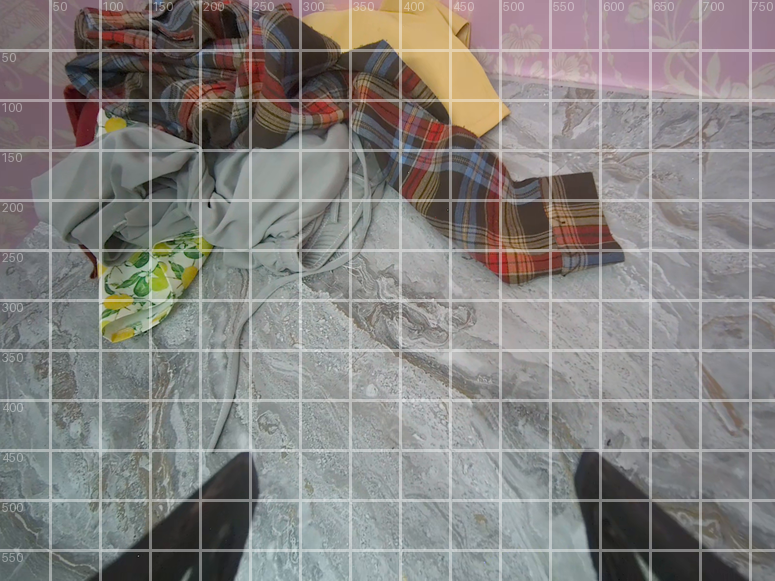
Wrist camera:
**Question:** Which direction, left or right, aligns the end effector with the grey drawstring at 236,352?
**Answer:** Left

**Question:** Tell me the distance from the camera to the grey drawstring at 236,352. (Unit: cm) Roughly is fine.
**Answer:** 31cm

